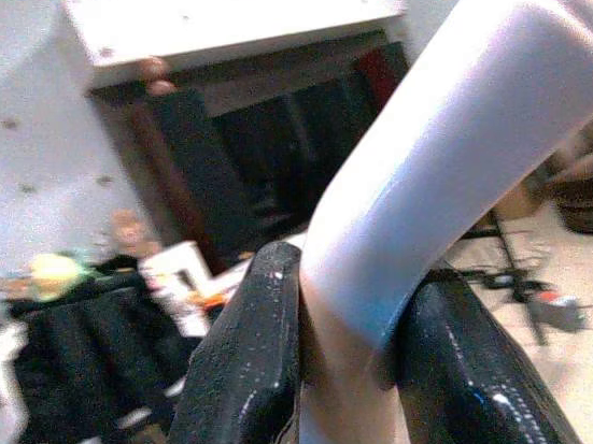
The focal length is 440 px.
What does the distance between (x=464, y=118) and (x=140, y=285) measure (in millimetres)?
763

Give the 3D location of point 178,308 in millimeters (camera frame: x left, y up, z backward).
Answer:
(226, -164, -838)

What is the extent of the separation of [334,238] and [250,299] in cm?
1.7

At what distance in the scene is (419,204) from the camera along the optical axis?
0.218 feet

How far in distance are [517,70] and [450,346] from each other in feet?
0.13

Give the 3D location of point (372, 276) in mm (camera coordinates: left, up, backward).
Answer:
(-12, -9, -70)

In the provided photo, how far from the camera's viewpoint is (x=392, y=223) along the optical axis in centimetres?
6.7

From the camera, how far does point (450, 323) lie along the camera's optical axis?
66 millimetres

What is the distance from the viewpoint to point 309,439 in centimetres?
8.0

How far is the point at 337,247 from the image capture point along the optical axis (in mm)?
71

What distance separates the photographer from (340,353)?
7.5 cm

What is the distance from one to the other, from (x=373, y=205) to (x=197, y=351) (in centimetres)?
3.5

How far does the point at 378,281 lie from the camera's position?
0.230 feet

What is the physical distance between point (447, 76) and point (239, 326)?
0.158 ft

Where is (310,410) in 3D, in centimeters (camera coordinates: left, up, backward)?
(-0.2, -3.3, -7.7)

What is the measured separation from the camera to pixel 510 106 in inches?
2.43

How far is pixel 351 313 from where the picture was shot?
0.238ft
